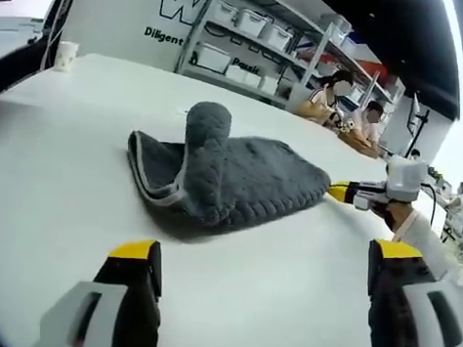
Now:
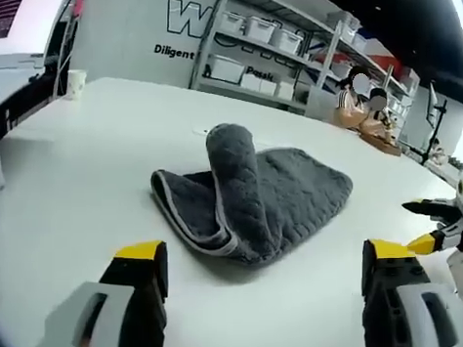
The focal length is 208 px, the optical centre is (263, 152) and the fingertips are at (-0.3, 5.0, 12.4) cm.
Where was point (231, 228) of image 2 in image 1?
[184, 187]
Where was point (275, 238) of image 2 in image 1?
[225, 207]
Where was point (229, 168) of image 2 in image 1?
[199, 138]
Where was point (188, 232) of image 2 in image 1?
[146, 184]
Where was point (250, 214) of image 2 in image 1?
[205, 178]
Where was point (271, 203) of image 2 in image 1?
[233, 179]
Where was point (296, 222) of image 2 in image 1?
[254, 200]
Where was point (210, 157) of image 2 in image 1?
[186, 130]
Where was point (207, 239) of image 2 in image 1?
[157, 190]
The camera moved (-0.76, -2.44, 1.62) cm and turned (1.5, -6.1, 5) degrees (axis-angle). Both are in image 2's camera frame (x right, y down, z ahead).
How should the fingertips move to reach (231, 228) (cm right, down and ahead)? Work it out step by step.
Same point in image 1: (184, 187)
Lens distortion: too large to triangulate
Depth by eye ≈ 19.9 cm
Right of the camera ≈ -3.2 cm
Down from the camera ≈ 7.7 cm
From the fingertips = (right, down, depth) − fingertips = (-3.2, 7.7, 19.9) − (-0.3, 5.0, 12.4) = (-2.9, 2.7, 7.5) cm
Would the fingertips close on that exact spot? no
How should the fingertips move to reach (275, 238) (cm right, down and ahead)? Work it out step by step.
Same point in image 1: (225, 207)
Lens distortion: too large to triangulate
Depth by eye ≈ 20.8 cm
Right of the camera ≈ 1.4 cm
Down from the camera ≈ 9.2 cm
From the fingertips = (right, down, depth) − fingertips = (1.4, 9.2, 20.8) − (-0.3, 5.0, 12.4) = (1.7, 4.2, 8.4) cm
Would the fingertips close on that exact spot? no
